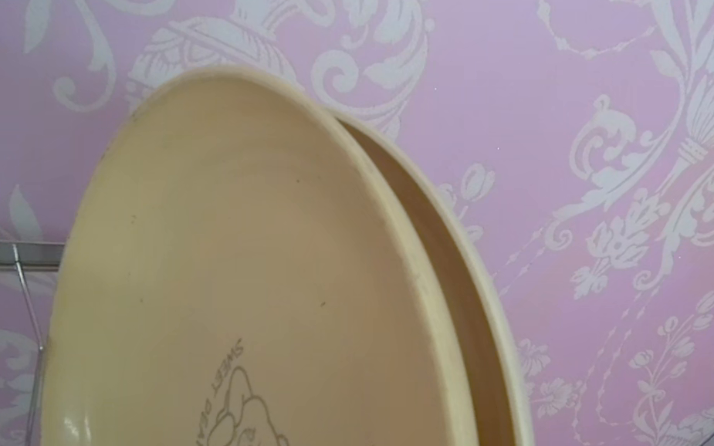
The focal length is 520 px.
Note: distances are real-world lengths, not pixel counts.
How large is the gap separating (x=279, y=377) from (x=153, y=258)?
0.214 feet

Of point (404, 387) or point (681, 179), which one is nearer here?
point (404, 387)

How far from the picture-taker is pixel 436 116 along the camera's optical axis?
11.87 inches

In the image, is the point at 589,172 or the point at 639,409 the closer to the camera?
the point at 589,172

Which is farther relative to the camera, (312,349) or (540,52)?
(540,52)

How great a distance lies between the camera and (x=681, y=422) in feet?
1.649

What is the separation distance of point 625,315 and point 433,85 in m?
0.258

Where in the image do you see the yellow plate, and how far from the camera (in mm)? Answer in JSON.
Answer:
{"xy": [259, 375], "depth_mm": 151}

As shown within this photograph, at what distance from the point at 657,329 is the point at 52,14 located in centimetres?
46.1

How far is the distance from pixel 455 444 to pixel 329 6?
0.745 ft

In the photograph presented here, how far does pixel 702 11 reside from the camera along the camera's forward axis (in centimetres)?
28.3

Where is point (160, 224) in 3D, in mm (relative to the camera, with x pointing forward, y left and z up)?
(178, 60, -1)

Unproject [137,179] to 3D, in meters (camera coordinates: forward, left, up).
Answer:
(0.176, 0.065, 0.012)

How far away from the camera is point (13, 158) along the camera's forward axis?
0.956ft

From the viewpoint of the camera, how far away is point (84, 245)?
0.201 m

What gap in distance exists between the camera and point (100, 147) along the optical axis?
29.3cm

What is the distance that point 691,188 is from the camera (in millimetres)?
346

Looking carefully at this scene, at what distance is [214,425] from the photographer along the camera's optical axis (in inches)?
6.47
